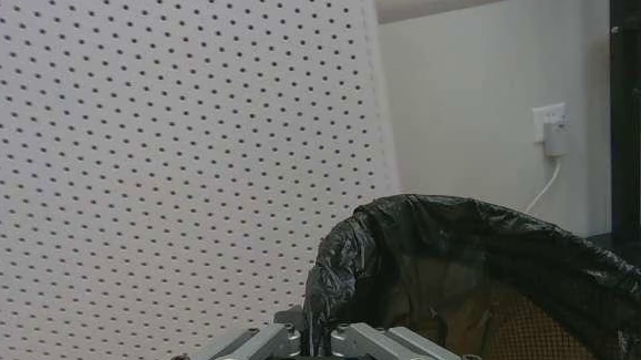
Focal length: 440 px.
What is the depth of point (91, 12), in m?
0.430
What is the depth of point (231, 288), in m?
0.507
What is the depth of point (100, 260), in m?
0.482
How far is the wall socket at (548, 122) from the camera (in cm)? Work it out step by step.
Actual span ≈ 7.0 cm
Opposite edges: (535, 124), (565, 121)
Span in the image = √((565 - 535)² + (124 - 121)²) = 30 px
Distance from the camera = focal length × actual span / span in the image = 440 × 7.0 / 30 = 102.7 cm
